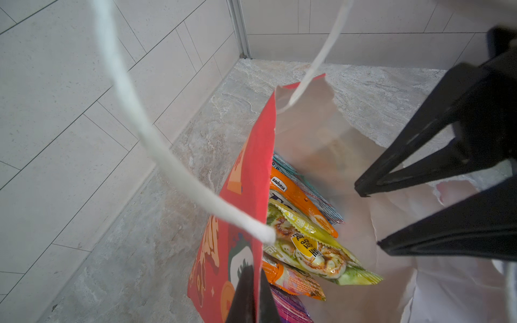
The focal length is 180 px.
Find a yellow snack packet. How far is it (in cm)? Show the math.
Pixel: (304, 247)
Opposite edges: (308, 272), (329, 233)
Size in pixels = sqrt((329 - 308)^2 + (272 - 233)^2) = 44 px
Actual size: about 5.3 cm
Depth = focal length * actual size / size in pixels = 180 * 5.3 / 44 = 21.7 cm
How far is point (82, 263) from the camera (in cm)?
41.4
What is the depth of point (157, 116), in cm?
52.0
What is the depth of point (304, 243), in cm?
21.5
